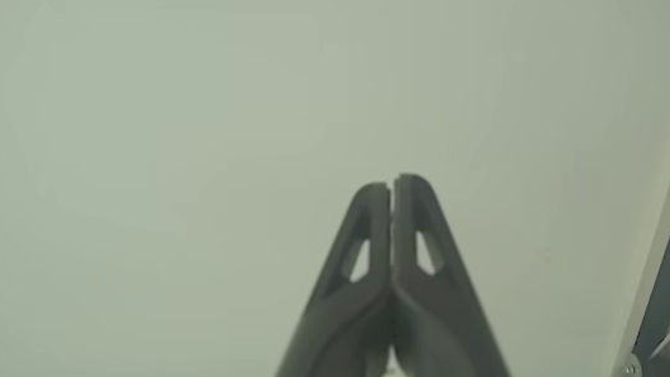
Is the surface at (x=9, y=158) nearer than 100 centimeters to the camera or not? Return JSON.

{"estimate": true}

What's the distance to the surface at (x=289, y=168) from the camera position? (in cm) Return JSON.

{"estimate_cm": 76.0}

Estimate the distance between the camera and the surface at (x=4, y=322). (in cm) Return JSON.

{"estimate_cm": 86.8}

From the viewpoint of this shot, is the surface at (x=525, y=75) under 34 centimeters away? Return JSON.

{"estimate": false}

checking depth order, the surface at (x=583, y=341) or the surface at (x=497, y=85) nearer the camera? Return JSON.

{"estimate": "surface at (x=497, y=85)"}

Quick one: depth of the surface at (x=664, y=301)? (in cm) Return JSON.

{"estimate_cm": 90.4}

The surface at (x=525, y=75) to the surface at (x=664, y=301), how far? (in cm) Return JSON.

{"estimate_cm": 45.0}

How much distance lies between the surface at (x=583, y=341) and the surface at (x=289, y=168), point to point? (in cm) Return JSON.

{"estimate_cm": 54.2}

